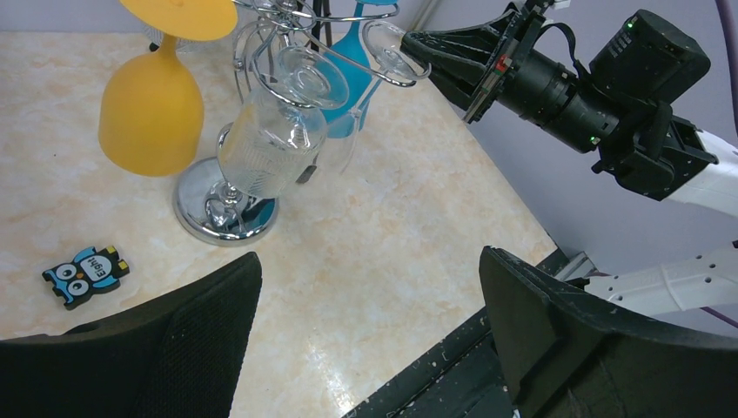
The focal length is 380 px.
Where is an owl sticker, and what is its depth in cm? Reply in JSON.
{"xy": [83, 278], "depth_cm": 41.5}
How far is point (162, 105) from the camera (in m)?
0.29
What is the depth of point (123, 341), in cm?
6.6
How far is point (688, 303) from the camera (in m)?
0.48
